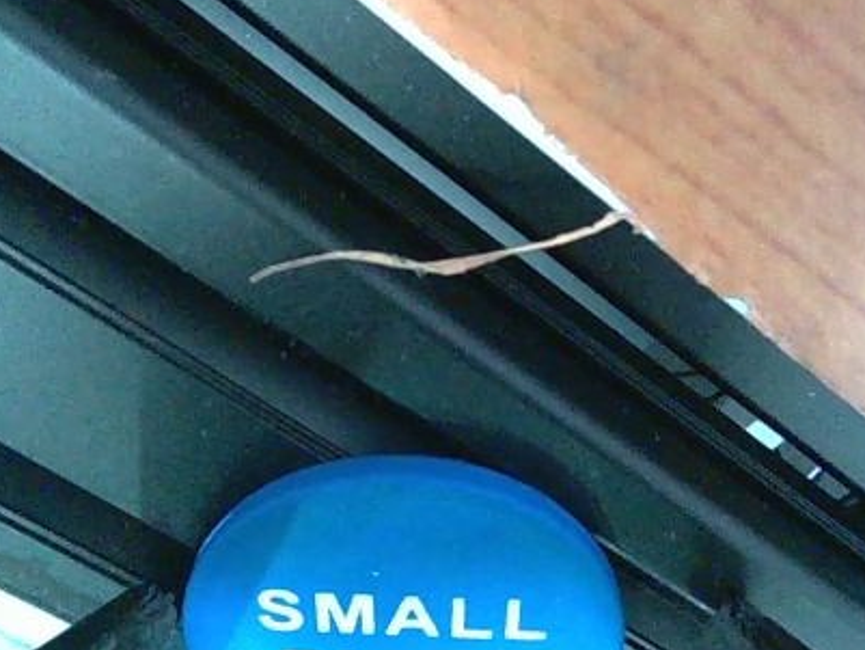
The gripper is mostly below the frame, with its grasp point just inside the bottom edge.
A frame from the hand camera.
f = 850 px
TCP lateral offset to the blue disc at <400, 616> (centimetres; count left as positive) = 0.5
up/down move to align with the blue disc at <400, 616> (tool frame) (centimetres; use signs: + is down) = -0.8
